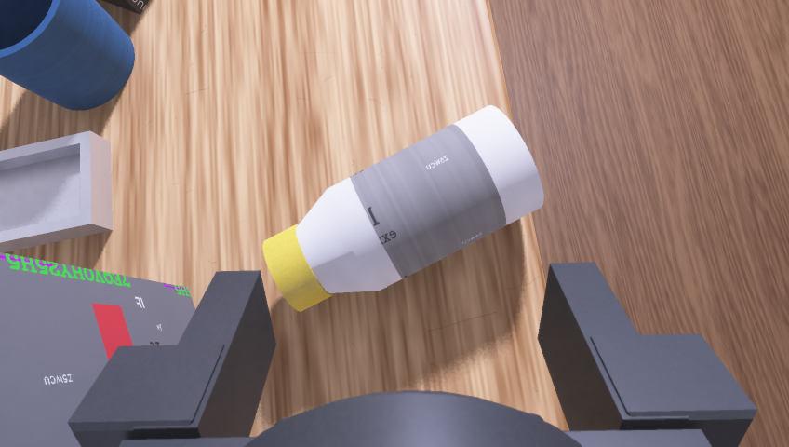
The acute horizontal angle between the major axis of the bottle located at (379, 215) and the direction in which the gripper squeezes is 25 deg.
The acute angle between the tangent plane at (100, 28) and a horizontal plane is 88 deg.
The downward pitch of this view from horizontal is 75 deg.
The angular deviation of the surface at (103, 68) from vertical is 3 deg.
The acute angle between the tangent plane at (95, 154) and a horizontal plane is 89 deg.
